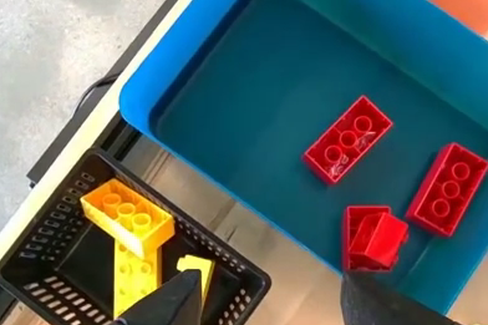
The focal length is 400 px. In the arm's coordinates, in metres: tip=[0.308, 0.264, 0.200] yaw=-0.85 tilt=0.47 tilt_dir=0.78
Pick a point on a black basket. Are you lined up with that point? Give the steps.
Black basket: at (65, 262)
Going straight down, the gripper lands at: (266, 278)
Error right in the picture ≈ -0.158 m
Error up in the picture ≈ 0.012 m
Picture right, in the arm's axes = (cos(yaw), sin(yaw)) = (cos(-0.85), sin(-0.85)) = (0.660, -0.751)
Picture up, in the arm's axes = (-sin(yaw), cos(yaw)) = (0.751, 0.660)
Move = error right · picture right + error up · picture up = -0.158 · (0.660, -0.751) + 0.012 · (0.751, 0.660) = (-0.095, 0.127) m
Goal = tip + move = (0.308, 0.264) + (-0.095, 0.127) = (0.213, 0.391) m
Length of the move = √((-0.095)² + 0.127²) = 0.159 m
Lined up (within 0.02 m)? 0.159 ≥ 0.02, so no
